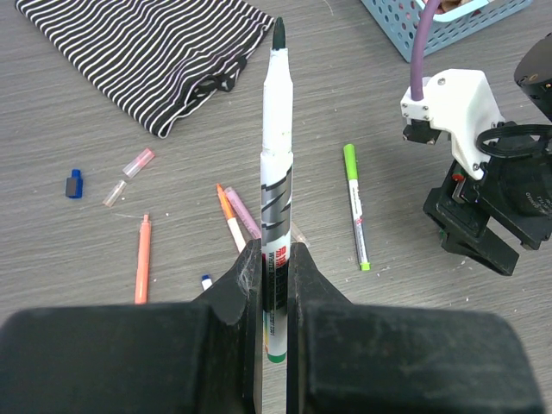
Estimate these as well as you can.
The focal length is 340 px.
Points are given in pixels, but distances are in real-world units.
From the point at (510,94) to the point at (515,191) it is 9.6 in.
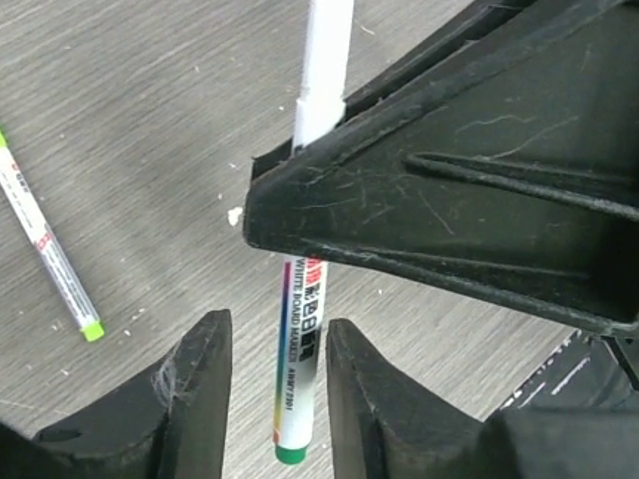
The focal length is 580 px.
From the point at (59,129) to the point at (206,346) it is 8.3 in.
